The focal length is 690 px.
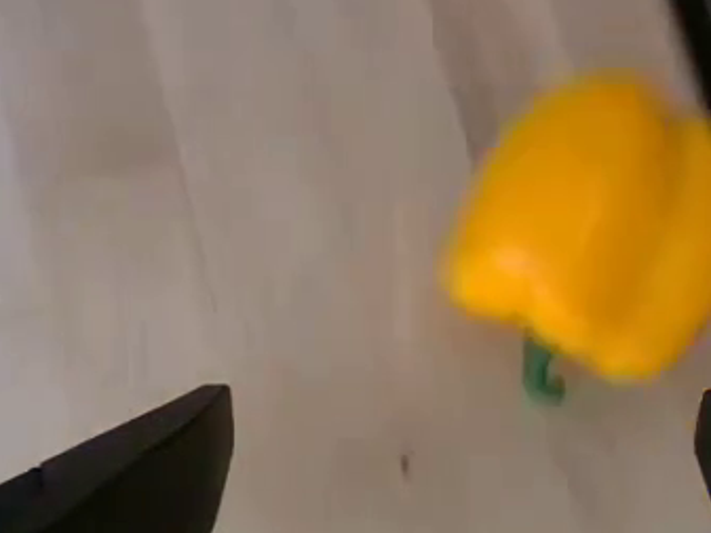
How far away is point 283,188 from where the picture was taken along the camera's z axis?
0.728ft

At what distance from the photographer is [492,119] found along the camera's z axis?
0.764 ft

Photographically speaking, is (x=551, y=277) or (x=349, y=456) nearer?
(x=551, y=277)

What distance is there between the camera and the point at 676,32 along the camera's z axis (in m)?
0.25

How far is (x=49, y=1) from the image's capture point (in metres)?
0.23

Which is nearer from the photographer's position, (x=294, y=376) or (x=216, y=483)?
(x=216, y=483)

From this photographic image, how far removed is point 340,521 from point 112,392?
78 mm

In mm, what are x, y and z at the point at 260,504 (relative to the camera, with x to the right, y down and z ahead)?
(-28, 72, 204)

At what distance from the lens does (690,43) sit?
0.25 meters

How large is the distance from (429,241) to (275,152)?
5.7cm

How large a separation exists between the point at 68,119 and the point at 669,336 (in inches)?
7.32

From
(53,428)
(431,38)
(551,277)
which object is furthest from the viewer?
(431,38)

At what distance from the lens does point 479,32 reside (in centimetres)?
23.9

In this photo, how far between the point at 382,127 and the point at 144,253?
0.09m

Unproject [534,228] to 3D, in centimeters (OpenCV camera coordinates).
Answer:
(4.4, -0.9, 16.5)

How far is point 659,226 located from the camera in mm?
155

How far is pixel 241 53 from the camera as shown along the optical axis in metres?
0.23

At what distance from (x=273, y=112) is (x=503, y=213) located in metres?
0.09

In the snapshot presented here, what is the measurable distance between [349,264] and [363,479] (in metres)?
0.07

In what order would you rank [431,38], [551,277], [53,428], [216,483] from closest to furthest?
[216,483] < [551,277] < [53,428] < [431,38]

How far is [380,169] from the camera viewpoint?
0.23 metres

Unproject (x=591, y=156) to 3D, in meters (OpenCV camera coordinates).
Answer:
(0.058, -0.027, 0.165)

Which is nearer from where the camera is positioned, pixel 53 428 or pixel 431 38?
pixel 53 428
